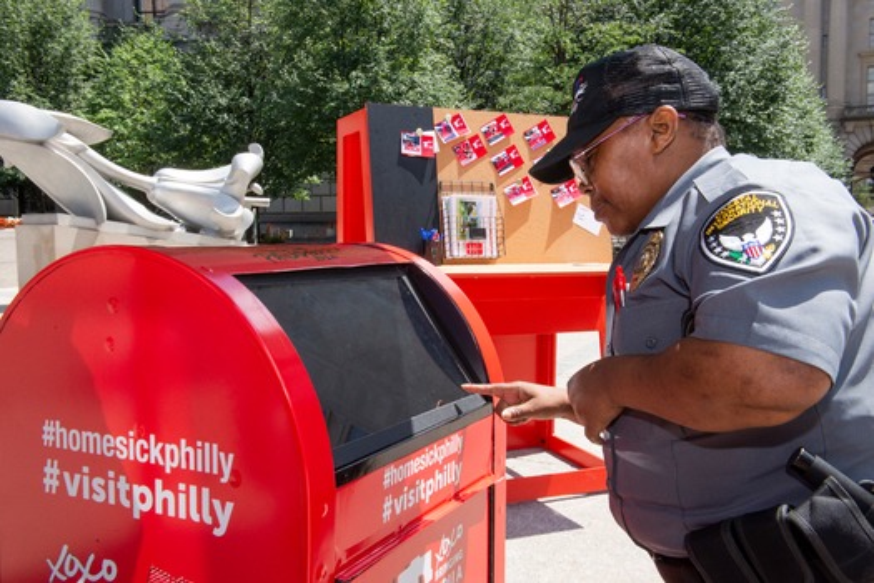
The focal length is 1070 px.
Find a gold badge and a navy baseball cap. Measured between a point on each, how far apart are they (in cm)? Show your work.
Gold badge: at (646, 259), depth ≈ 152.8 cm
Navy baseball cap: at (626, 99), depth ≈ 152.4 cm
Offset across the image ≈ 22.9 cm
Depth offset = 152.8 − 152.4 = 0.4 cm
Total distance = √(offset across the image² + depth offset²) = √(22.9² + 0.4²) = 22.9 cm
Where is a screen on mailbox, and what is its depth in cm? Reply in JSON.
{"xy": [368, 353], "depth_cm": 183.6}
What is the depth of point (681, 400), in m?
1.431
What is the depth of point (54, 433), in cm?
170.4
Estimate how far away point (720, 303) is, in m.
1.398
